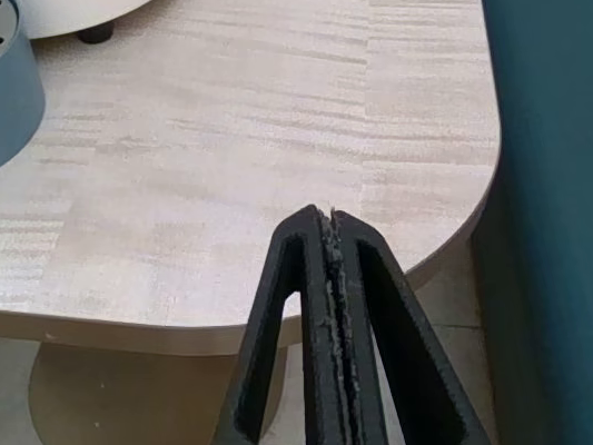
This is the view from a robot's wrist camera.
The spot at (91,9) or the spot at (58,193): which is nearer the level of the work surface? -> The spot at (58,193).
